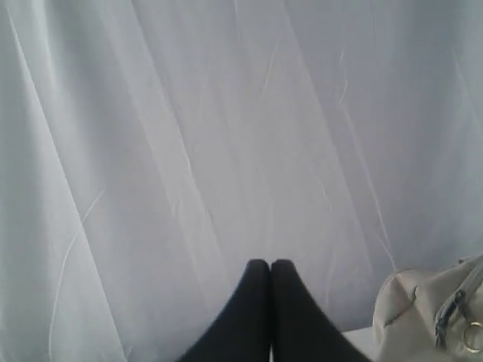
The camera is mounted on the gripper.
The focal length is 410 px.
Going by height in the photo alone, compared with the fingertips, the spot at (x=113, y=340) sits lower.
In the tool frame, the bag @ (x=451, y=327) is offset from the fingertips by 19.8 centimeters right, 23.0 centimeters down and 25.6 centimeters forward.
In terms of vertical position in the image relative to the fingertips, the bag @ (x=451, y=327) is further down.
